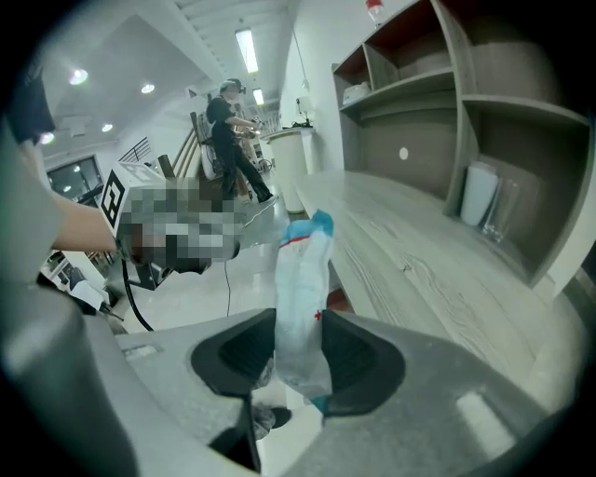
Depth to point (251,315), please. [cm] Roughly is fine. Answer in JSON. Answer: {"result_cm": 9}
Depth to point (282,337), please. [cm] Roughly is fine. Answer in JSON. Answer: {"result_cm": 9}
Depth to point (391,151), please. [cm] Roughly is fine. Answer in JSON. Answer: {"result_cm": 50}
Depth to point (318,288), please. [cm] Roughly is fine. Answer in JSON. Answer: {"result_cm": 9}
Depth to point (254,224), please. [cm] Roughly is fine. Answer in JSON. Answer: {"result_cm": 134}
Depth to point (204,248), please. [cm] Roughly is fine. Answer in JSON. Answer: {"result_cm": 13}
